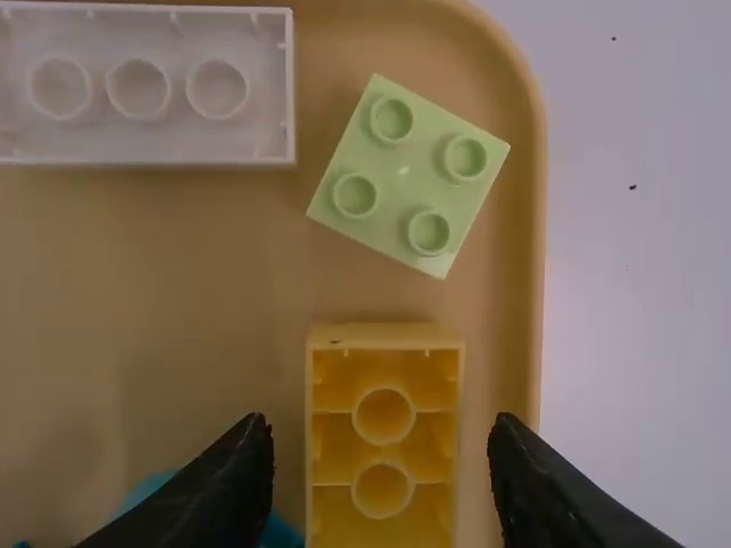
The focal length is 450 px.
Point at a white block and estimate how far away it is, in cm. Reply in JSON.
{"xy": [143, 86], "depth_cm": 9.3}
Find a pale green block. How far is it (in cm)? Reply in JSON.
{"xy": [409, 177], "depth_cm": 9.1}
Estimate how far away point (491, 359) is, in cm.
11.4
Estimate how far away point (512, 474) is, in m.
0.080
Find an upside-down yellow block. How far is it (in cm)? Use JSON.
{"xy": [384, 478], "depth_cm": 9.5}
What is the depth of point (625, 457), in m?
0.122
